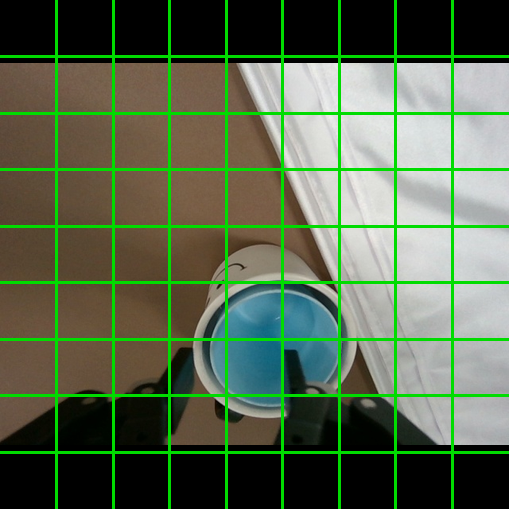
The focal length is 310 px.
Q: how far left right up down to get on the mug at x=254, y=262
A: 9 mm right, 56 mm up.
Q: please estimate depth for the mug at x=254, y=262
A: 199 mm.
